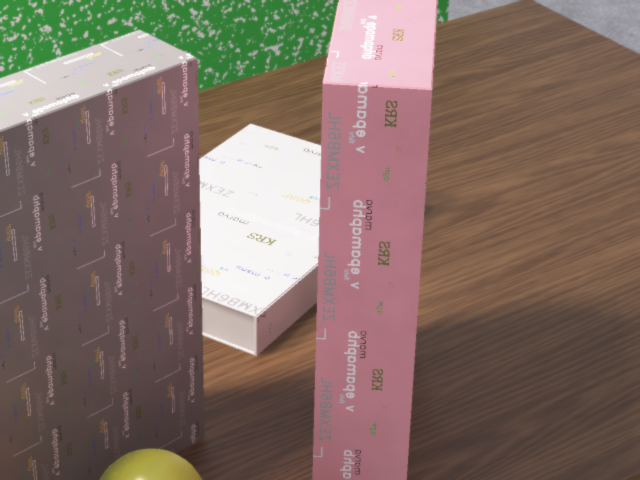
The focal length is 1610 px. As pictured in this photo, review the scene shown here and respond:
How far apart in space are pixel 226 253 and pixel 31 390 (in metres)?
0.29

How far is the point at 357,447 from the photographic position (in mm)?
920

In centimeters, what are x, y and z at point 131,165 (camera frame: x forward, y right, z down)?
(89.8, -10.5, -4.1)

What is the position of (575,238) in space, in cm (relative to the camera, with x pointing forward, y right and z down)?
(126.4, 20.0, -0.1)

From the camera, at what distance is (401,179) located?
32.54 inches

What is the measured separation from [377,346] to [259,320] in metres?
0.24

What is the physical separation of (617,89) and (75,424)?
0.73m

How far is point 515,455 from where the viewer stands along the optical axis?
103.4 cm

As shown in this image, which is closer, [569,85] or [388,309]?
[388,309]

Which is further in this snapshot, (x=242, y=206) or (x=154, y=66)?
(x=242, y=206)

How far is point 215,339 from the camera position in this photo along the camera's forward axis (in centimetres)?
113.5

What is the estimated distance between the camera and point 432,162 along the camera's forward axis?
4.475 feet

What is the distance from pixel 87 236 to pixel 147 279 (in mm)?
62

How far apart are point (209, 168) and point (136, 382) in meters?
0.34

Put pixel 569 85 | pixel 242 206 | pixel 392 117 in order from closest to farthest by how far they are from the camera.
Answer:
pixel 392 117 → pixel 242 206 → pixel 569 85

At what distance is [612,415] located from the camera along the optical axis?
1.07 meters

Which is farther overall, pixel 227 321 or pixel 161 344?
pixel 227 321

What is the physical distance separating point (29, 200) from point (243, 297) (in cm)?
29.3

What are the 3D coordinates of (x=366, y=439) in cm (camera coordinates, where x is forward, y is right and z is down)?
(91.6, 2.6, 11.3)

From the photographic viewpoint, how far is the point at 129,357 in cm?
96.0

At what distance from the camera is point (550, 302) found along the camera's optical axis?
3.891ft

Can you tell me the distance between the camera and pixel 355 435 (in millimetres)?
916

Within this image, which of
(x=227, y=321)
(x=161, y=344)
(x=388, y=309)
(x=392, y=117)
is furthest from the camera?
(x=227, y=321)
